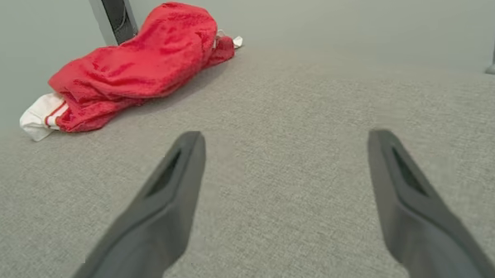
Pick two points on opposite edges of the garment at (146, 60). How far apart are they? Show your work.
Physical size ≈ 24.6 cm
Opposite edges: (24, 133), (214, 20)
Size in the image = √((214 - 24)² + (133 - 20)²) = 221 px
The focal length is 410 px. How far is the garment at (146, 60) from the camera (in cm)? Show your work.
Depth = focal length × physical size / size in the image = 410 × 24.6 / 221 = 45.6 cm
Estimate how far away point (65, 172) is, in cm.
36.8
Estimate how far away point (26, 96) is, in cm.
84.6
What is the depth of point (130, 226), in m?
0.077
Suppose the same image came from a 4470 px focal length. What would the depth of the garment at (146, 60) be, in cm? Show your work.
Depth = focal length × physical size / size in the image = 4470 × 24.6 / 221 = 497.6 cm
